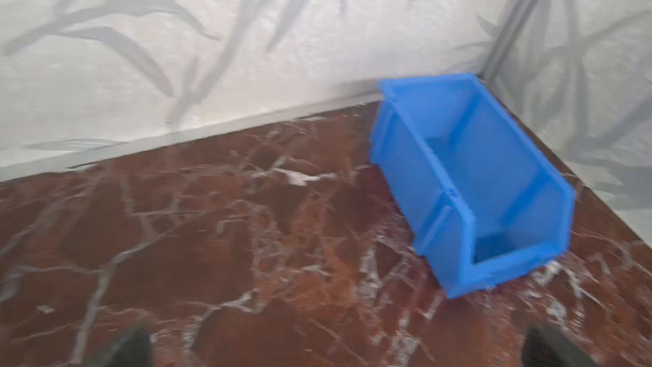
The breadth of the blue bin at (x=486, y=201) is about 17.7 centimeters.
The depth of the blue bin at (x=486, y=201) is 53.9 centimeters.
